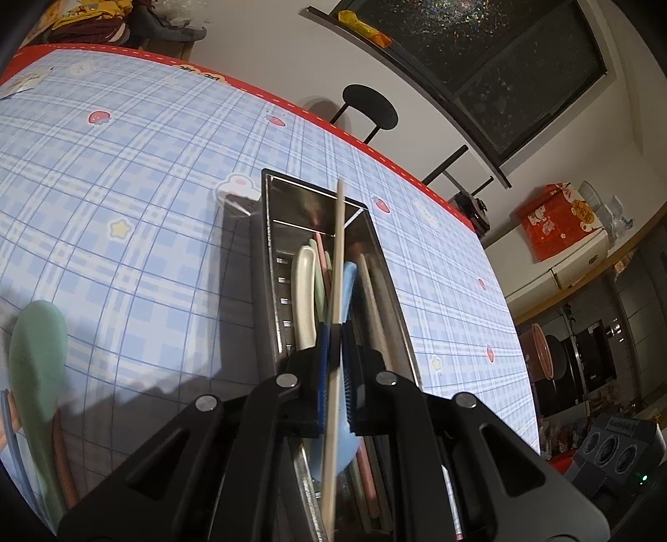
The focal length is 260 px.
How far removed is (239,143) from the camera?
229 millimetres

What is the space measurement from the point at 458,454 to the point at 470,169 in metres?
1.62

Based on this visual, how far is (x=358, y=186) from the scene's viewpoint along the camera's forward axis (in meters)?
0.33

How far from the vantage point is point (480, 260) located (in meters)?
0.51

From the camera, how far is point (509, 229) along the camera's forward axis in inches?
65.43

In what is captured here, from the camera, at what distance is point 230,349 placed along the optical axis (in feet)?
0.43

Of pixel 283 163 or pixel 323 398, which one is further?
pixel 283 163

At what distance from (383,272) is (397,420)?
0.13 m

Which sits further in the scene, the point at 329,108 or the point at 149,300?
the point at 329,108

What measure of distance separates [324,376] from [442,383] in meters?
0.20

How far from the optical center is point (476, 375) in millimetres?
267

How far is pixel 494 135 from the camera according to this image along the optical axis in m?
1.25

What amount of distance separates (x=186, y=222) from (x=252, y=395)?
132 millimetres

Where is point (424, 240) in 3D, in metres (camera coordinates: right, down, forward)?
(0.134, -0.040, 0.362)

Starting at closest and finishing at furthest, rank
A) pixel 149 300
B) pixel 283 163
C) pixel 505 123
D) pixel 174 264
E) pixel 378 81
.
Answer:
pixel 149 300 < pixel 174 264 < pixel 283 163 < pixel 378 81 < pixel 505 123

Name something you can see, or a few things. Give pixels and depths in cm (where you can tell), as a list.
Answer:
- thin pale chopstick (335, 266)
- rectangular steel tray (275, 266): 12.9 cm
- plaid worktop (125, 187): 13.1 cm

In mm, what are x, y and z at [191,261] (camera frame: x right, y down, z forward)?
(-89, -4, 143)

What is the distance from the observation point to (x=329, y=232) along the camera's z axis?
23.1cm
